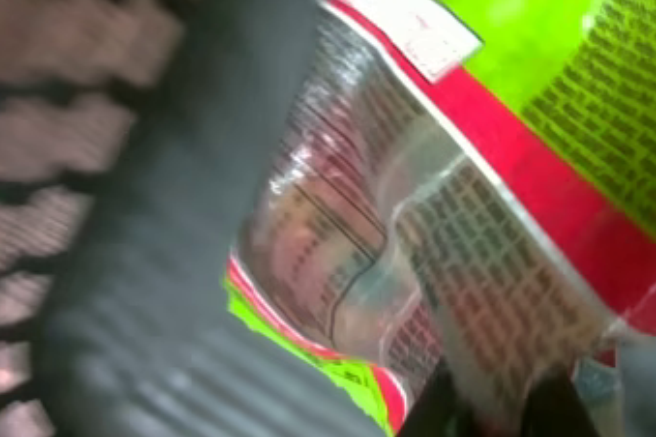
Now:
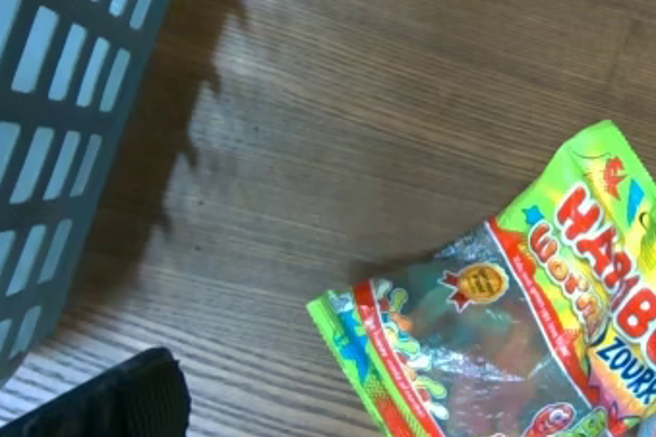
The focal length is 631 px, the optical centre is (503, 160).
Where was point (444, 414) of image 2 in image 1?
out of view
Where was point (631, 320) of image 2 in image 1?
out of view
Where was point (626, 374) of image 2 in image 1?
out of view
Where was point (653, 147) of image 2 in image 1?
out of view
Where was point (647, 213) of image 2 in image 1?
out of view
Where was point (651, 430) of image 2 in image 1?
out of view
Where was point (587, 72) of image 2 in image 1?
out of view
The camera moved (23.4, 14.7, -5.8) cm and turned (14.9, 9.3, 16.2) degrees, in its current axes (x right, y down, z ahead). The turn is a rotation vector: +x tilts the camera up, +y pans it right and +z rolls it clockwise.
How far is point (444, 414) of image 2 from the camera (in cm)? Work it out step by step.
In image 1: out of view, so can't triangulate
Depth ≈ 28.6 cm
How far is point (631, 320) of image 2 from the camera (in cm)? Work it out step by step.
In image 1: out of view, so can't triangulate
Depth ≈ 29.2 cm
